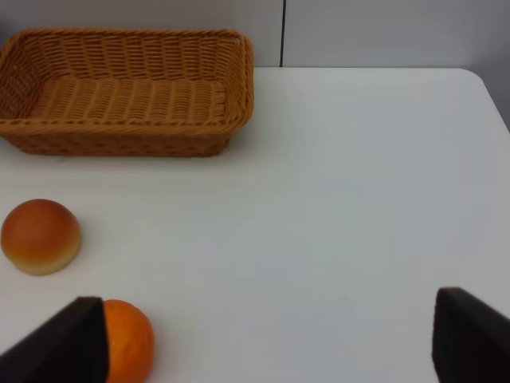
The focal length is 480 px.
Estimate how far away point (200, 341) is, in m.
0.405
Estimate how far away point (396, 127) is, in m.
0.610
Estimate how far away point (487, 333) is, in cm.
9.4
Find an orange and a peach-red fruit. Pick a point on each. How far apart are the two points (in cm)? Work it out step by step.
Orange: at (128, 342), depth: about 34.3 cm
Peach-red fruit: at (40, 236), depth: about 41.6 cm
Offset in the image plane: about 11.6 cm
Depth offset = 41.6 - 34.3 = 7.3 cm
Distance = sqrt(offset in the image plane^2 + depth offset^2) = sqrt(11.6^2 + 7.3^2) = 13.7 cm
